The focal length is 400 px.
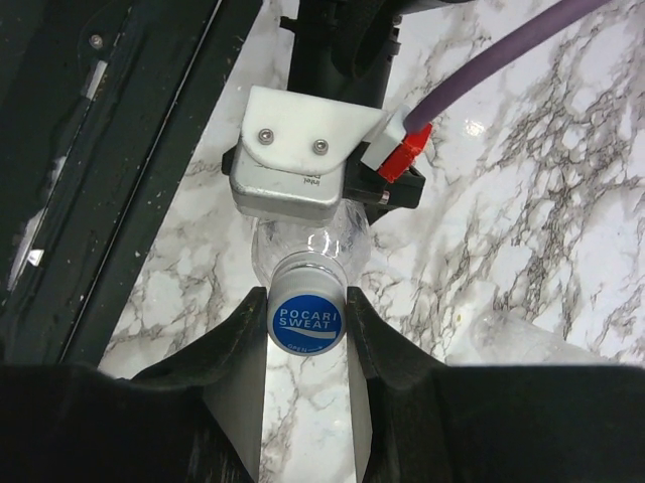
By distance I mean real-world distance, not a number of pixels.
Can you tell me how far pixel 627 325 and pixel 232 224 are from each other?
49.2 centimetres

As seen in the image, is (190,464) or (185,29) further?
(185,29)

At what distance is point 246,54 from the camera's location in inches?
14.85

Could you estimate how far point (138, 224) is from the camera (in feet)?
1.259

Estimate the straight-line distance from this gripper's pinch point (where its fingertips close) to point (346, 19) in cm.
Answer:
13.4

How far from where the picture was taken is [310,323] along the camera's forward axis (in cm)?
13.3

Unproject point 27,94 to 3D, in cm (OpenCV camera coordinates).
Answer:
(-26.5, -13.3, 34.8)

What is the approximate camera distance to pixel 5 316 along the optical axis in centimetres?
36.8

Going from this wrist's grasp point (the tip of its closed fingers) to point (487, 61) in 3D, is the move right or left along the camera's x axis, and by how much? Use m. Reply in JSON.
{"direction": "right", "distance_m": 0.051}

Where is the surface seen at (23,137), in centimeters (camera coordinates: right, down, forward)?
(-27.1, -9.6, 35.1)

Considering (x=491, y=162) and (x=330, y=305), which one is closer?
(x=330, y=305)

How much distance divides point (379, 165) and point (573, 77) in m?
0.424

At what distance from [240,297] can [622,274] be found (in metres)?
0.454

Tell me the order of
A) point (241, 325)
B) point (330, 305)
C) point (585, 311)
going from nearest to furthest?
point (241, 325), point (330, 305), point (585, 311)

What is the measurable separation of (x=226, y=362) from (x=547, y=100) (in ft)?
1.567

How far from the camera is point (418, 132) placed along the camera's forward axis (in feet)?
0.417

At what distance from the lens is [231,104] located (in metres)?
0.380

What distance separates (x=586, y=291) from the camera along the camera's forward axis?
0.470 m

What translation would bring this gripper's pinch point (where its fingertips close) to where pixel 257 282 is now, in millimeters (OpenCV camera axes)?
(-63, 20, 255)

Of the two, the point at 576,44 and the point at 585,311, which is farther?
the point at 585,311

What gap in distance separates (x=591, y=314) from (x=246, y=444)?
518 mm

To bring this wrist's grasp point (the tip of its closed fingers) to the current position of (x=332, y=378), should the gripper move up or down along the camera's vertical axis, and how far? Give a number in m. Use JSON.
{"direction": "down", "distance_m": 0.128}

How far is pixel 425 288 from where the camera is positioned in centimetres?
43.5

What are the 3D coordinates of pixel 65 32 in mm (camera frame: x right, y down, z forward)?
(-231, -187, 347)

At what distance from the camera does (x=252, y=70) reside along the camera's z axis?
1.245ft

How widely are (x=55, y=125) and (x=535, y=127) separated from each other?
48.4 centimetres

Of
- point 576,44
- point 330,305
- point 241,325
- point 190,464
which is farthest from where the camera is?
point 576,44
